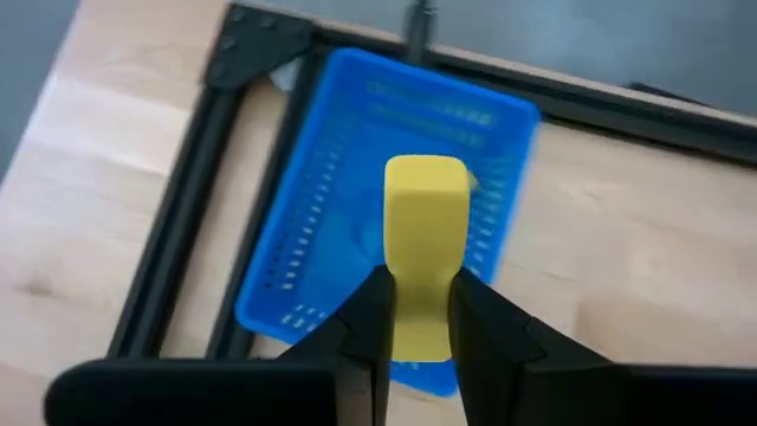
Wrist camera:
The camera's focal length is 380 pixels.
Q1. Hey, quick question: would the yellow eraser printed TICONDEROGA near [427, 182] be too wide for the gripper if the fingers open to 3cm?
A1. no

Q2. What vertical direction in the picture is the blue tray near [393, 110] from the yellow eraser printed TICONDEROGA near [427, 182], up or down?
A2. up

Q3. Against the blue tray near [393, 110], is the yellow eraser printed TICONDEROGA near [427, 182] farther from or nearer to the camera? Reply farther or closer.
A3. closer

